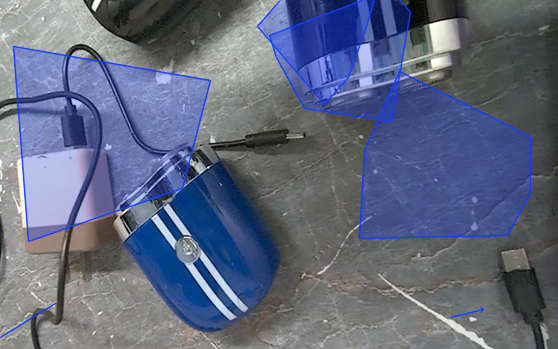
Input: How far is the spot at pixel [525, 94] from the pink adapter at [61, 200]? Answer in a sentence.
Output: The distance from the spot at pixel [525, 94] to the pink adapter at [61, 200] is 0.192 metres.
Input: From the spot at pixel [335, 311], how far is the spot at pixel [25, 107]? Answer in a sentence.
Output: The distance separating the spot at pixel [335, 311] and the spot at pixel [25, 107] is roughly 0.184 metres.
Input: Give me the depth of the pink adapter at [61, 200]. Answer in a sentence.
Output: The distance from the camera to the pink adapter at [61, 200] is 0.182 metres.
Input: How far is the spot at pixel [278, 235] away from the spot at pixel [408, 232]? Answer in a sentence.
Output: The Euclidean distance from the spot at pixel [278, 235] to the spot at pixel [408, 232] measures 0.052 metres.
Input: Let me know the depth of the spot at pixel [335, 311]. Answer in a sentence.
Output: The distance between the lens and the spot at pixel [335, 311] is 0.197 metres.
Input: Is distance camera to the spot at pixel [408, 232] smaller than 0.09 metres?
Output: no
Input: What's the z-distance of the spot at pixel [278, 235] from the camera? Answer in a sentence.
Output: The camera depth at the spot at pixel [278, 235] is 0.198 metres.
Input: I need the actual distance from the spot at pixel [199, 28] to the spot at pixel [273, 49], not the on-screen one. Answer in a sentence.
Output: The vector from the spot at pixel [199, 28] to the spot at pixel [273, 49] has a length of 0.035 metres.
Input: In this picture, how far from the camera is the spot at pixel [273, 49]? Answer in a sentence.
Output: The distance from the camera to the spot at pixel [273, 49] is 0.193 metres.
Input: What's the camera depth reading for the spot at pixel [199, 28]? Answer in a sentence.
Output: In camera coordinates, the spot at pixel [199, 28] has a depth of 0.196 metres.
